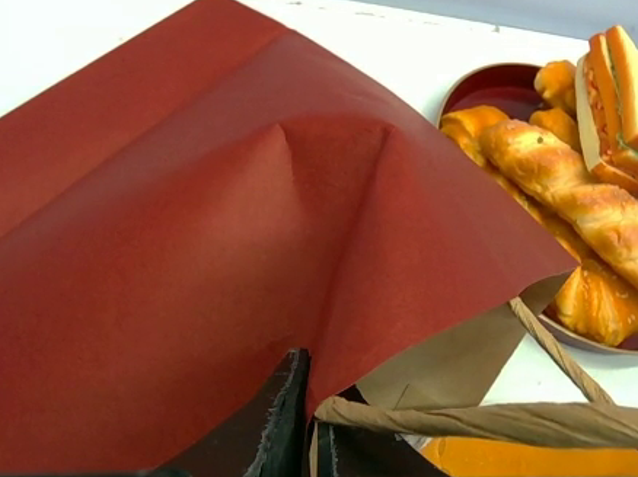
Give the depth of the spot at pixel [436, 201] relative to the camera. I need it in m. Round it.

Roughly 0.15 m.

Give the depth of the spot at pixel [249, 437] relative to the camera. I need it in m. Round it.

Roughly 0.09 m.

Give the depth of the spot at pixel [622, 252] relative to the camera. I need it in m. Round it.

Roughly 0.41 m.

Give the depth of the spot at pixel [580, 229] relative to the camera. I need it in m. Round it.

Roughly 0.42 m.

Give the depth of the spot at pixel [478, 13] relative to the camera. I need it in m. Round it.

Roughly 0.64 m.

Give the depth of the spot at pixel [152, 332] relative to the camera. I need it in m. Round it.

Roughly 0.20 m.

